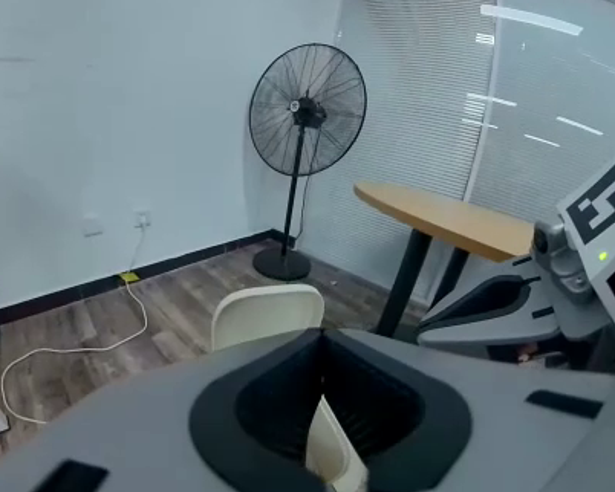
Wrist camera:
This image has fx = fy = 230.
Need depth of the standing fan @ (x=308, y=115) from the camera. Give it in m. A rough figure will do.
1.3 m.

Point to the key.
I'd need a view that shows the key, and this one doesn't.

